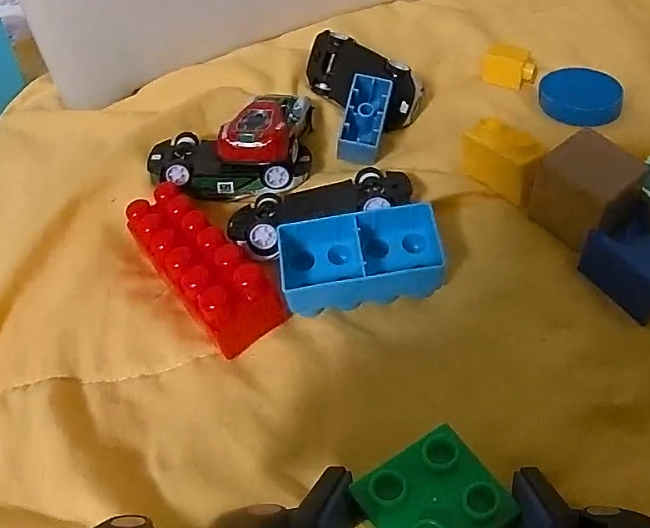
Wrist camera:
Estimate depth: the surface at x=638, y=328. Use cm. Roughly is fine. ~18 cm
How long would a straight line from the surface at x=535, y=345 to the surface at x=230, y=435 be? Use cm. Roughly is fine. ~9 cm
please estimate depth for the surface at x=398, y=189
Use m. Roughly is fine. ~0.21 m
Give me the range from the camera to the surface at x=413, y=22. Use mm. ~327 mm
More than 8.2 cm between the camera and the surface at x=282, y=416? yes
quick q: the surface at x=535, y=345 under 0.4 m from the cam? yes
